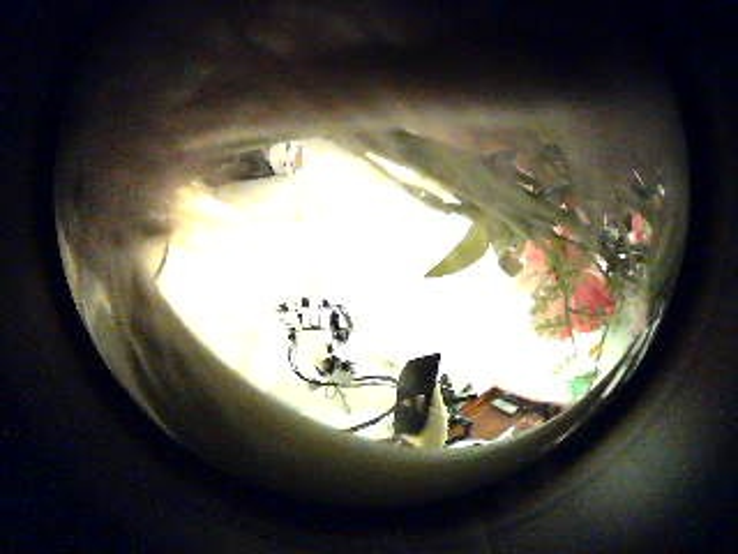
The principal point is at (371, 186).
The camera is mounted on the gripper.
The camera's distance to the surface at column 312, row 342 comes out to 0.314 m.
